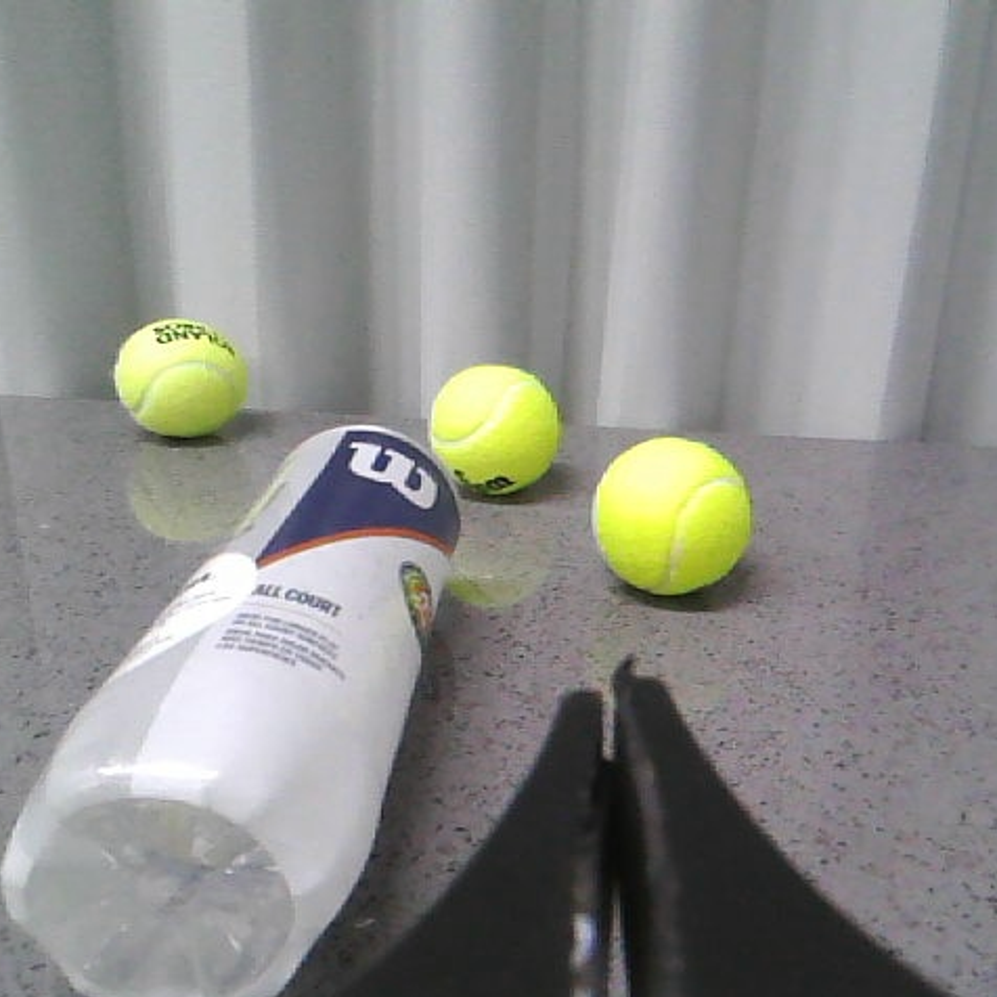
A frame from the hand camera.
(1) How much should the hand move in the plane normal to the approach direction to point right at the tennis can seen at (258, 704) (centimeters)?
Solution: Left 7.8 centimeters, down 5.6 centimeters
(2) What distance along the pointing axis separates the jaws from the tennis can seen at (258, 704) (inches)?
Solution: 3.9 inches
